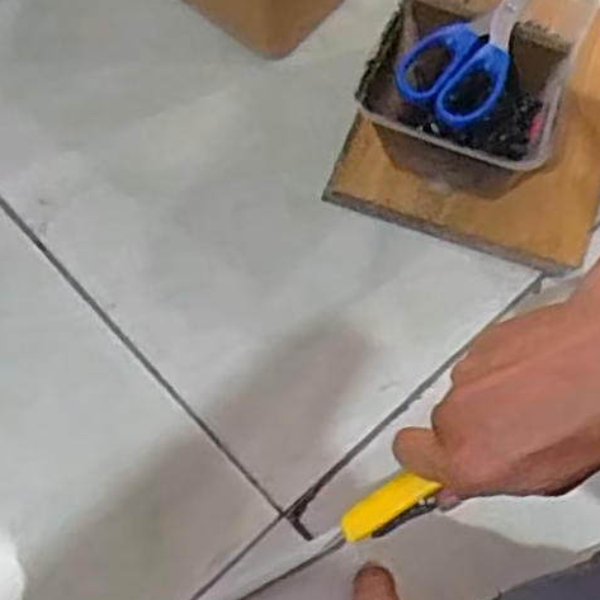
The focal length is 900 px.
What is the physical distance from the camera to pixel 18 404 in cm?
54.1

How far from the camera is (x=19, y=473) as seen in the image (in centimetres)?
52.3

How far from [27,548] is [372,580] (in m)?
0.204

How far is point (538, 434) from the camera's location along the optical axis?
349 mm

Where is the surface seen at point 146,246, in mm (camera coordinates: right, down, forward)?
(-94, -33, 576)

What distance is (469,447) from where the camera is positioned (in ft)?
1.178

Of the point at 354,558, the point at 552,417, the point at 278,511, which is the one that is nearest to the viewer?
the point at 552,417

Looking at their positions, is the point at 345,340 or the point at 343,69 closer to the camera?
the point at 345,340

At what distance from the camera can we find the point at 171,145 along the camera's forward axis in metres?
0.594

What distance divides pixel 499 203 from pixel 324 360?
5.88 inches

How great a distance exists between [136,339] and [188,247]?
0.066 meters

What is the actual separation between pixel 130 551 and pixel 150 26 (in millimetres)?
340

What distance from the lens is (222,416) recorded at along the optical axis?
20.83 inches

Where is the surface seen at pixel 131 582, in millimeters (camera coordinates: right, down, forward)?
(-90, 153, 504)

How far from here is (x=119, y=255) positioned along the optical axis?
57.5 cm

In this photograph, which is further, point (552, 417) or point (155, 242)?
point (155, 242)

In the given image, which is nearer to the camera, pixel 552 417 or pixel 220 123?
pixel 552 417

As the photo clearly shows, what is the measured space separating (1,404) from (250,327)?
14.7 cm

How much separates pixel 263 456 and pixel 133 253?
0.503 feet

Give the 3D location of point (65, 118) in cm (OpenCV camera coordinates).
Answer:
(-15.0, -11.8, 60.2)

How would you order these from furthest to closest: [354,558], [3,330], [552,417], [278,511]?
[3,330] > [278,511] > [354,558] > [552,417]

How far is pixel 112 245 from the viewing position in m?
0.576

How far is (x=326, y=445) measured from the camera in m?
0.522
